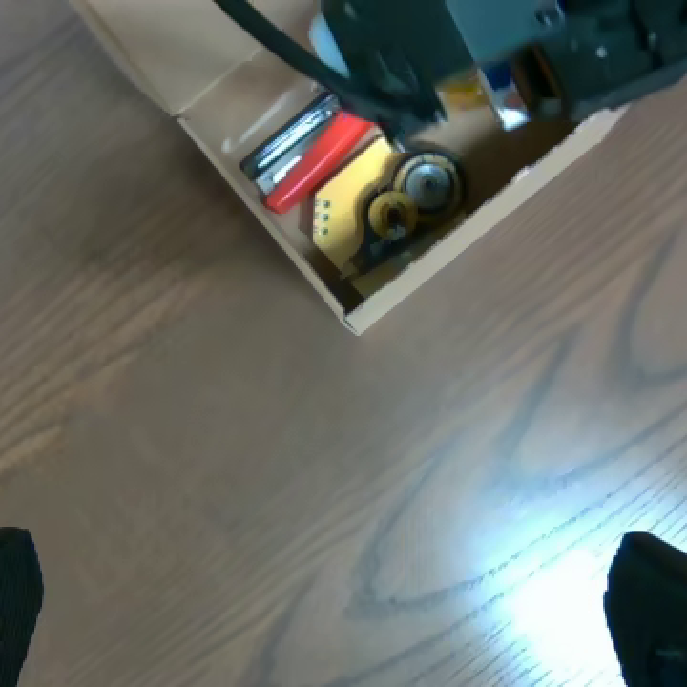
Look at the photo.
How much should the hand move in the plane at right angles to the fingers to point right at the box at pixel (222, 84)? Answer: 4.8 cm to the left and 5.2 cm up
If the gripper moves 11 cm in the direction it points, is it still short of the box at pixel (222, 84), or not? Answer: Yes
